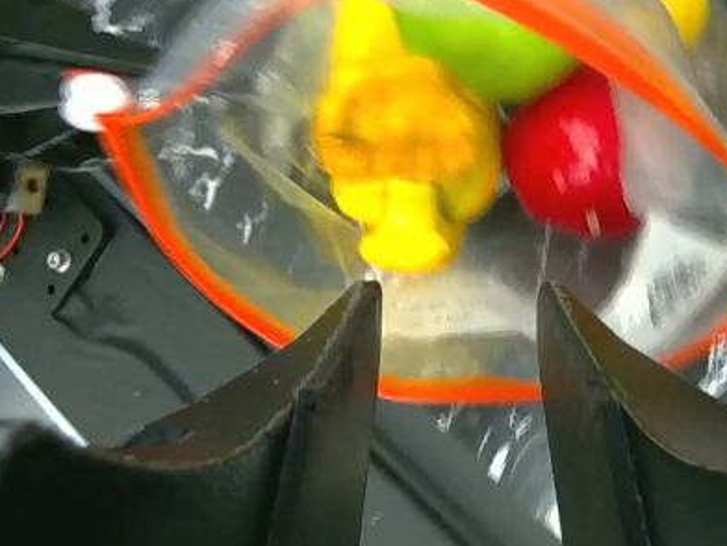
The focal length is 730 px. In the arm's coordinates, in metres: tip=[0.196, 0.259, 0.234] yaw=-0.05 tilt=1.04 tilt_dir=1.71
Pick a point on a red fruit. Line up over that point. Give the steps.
Red fruit: at (573, 156)
Where the gripper would land: (605, 301)
Error right in the picture ≈ -0.001 m
Error up in the picture ≈ 0.058 m
Picture right, in the arm's axes = (cos(yaw), sin(yaw)) = (cos(-0.05), sin(-0.05)) = (0.999, -0.050)
Picture up, in the arm's axes = (-sin(yaw), cos(yaw)) = (0.050, 0.999)
Move = error right × picture right + error up × picture up = -0.001 × (0.999, -0.050) + 0.058 × (0.050, 0.999) = (0.002, 0.058) m
Target = tip + move = (0.196, 0.259) + (0.002, 0.058) = (0.198, 0.317) m
Length of the move = √(0.002² + 0.058²) = 0.058 m
Lined up to begin with (within 0.02 m)? 0.058 ≥ 0.02, so no
